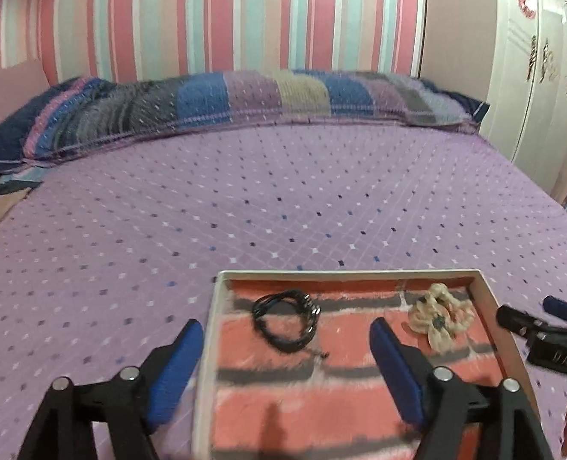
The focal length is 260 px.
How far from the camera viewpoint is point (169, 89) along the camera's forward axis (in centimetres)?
77.0

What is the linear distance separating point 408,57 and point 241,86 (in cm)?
119.3

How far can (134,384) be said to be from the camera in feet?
0.207

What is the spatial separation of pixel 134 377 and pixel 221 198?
0.396 meters

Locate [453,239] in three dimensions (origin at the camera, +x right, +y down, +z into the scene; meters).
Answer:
(0.283, 0.011, 0.375)

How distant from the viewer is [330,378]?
8.40 inches

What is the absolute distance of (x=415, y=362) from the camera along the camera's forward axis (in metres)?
0.077

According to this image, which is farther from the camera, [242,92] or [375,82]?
[375,82]

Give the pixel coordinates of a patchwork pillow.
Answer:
[241, 100]

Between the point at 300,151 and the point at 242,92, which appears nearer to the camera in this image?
the point at 300,151

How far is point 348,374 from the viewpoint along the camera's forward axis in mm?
216

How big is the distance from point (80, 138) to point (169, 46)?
75.6cm

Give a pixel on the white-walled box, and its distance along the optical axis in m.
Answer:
(483, 289), 0.265 m

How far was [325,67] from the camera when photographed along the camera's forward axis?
1.264 meters

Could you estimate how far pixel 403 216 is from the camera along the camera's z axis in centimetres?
41.5

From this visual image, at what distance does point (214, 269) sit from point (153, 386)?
0.257m

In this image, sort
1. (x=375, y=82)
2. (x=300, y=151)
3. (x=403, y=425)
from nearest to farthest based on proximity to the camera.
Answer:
(x=403, y=425), (x=300, y=151), (x=375, y=82)

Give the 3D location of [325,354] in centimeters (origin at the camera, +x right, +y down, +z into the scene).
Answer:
(4.1, 12.0, 23.3)

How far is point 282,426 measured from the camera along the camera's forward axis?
0.582ft
